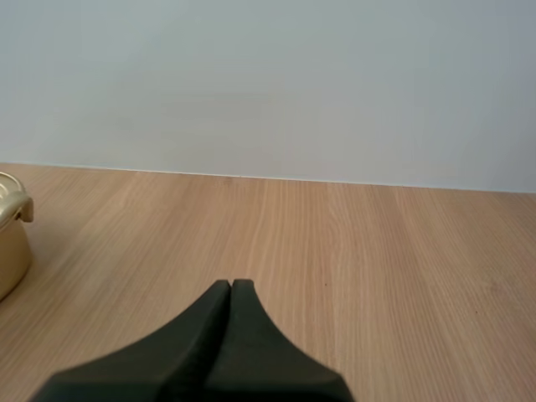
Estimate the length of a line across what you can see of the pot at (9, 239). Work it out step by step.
Physical span ≈ 9.8 cm
Edge pixels: (17, 178), (17, 285)
Apparent span = 285 − 178 = 107 px
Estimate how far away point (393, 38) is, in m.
0.330
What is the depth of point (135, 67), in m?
0.377
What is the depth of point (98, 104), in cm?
41.0
